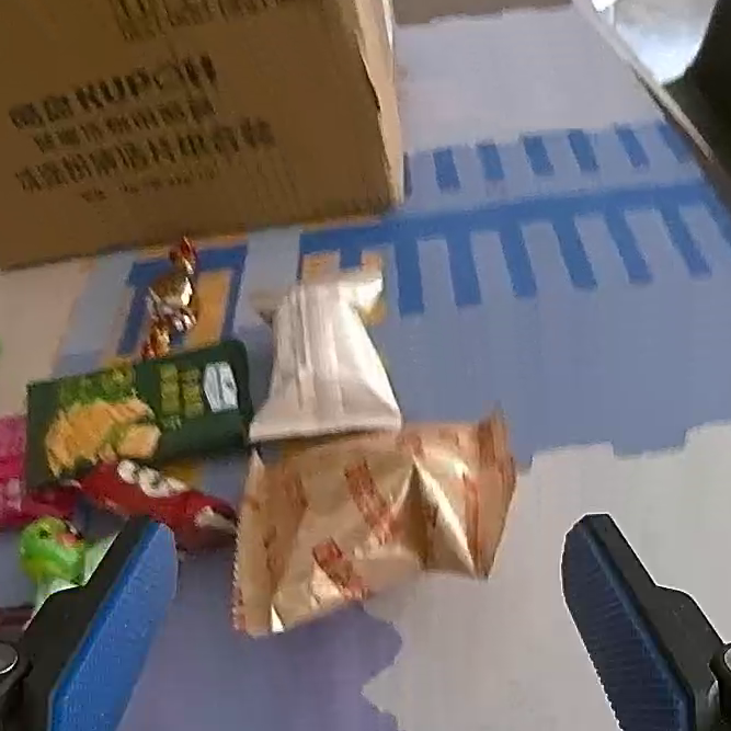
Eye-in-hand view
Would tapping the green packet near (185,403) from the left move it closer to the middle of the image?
yes

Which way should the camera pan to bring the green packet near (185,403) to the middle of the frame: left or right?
left

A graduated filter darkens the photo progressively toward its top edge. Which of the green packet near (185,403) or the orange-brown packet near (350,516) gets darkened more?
the green packet

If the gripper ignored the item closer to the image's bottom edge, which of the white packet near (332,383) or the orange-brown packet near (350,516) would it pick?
the white packet

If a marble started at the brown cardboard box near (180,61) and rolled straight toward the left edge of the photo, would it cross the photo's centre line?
no

